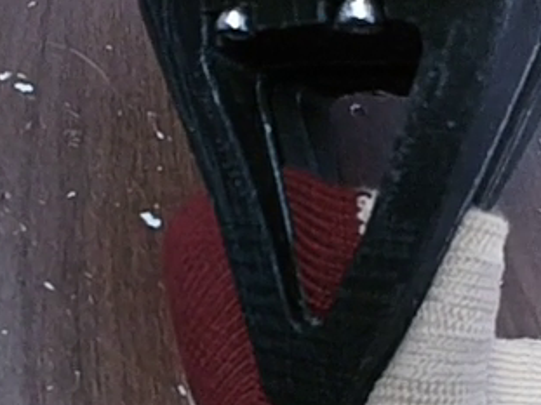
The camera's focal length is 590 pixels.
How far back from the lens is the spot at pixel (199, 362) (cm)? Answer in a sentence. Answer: From the viewpoint of this photo, the spot at pixel (199, 362) is 10cm away.
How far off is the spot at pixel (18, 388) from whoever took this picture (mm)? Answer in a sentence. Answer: Looking through the camera, the spot at pixel (18, 388) is about 107mm away.
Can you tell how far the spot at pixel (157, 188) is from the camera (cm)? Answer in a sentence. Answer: From the lens, the spot at pixel (157, 188) is about 14cm away.
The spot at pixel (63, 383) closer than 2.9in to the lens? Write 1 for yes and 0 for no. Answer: 0
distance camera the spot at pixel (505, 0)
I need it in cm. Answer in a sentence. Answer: The range from the camera to the spot at pixel (505, 0) is 7cm.
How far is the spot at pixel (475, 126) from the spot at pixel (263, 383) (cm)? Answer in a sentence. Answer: The straight-line distance between the spot at pixel (475, 126) and the spot at pixel (263, 383) is 5cm.
